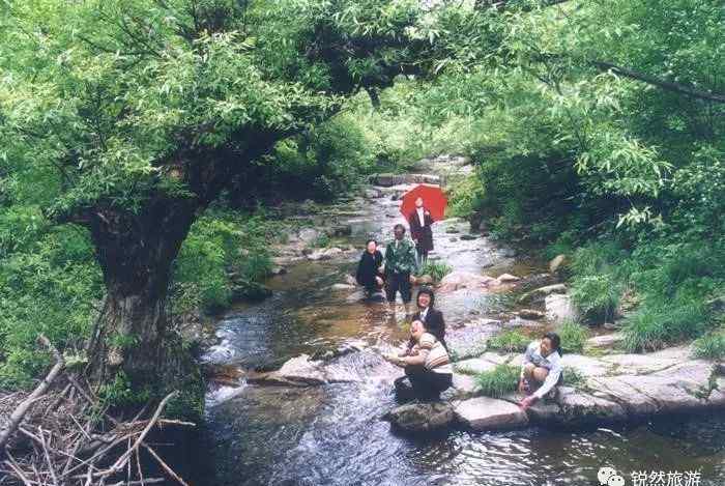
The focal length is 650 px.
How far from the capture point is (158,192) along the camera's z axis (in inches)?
314

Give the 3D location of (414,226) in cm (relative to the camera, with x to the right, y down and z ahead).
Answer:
(121, -38, 1497)

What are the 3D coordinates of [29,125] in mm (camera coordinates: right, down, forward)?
(-3564, -1253, 6941)

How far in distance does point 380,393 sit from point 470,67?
5.30 m

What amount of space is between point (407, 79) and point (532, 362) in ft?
13.9

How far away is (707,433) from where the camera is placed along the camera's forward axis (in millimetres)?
7973

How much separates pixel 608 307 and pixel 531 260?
5.56 metres

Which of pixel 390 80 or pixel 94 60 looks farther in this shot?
pixel 390 80

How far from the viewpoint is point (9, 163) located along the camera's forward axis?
8.51m

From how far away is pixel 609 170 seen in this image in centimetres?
603

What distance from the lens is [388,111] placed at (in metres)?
8.07

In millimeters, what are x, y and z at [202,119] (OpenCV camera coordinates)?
(-1802, -1388, 7305)

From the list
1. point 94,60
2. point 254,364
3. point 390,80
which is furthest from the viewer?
point 254,364

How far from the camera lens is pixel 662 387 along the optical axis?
864cm

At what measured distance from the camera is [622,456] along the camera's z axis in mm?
7625

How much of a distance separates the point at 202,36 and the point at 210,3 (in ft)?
3.17

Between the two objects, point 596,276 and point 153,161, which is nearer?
point 153,161

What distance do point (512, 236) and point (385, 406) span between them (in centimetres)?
1108

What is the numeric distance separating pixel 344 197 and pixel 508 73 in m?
23.6

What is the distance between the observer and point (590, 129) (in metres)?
6.44

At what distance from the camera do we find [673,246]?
11.5m

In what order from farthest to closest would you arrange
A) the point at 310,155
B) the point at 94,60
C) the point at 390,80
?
the point at 310,155
the point at 390,80
the point at 94,60

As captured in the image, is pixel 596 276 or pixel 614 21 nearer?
pixel 614 21
